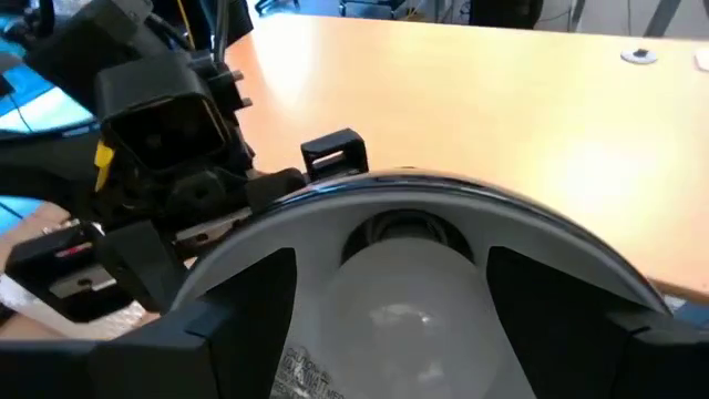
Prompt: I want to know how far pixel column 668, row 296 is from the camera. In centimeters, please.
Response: 46 cm.

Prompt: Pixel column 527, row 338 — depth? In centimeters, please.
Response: 8 cm.

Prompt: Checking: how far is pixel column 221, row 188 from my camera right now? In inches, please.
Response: 7 in.

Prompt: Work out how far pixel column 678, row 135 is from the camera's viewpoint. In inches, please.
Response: 25 in.

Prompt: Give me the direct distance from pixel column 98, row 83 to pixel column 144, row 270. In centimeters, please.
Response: 9 cm.

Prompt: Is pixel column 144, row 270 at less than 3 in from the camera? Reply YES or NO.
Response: NO.

